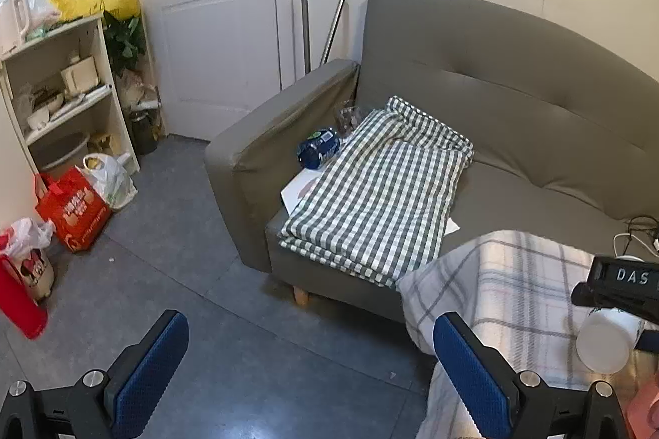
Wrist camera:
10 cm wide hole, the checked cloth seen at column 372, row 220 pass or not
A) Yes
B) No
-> B)
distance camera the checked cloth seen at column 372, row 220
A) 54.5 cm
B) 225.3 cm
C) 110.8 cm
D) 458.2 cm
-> A)
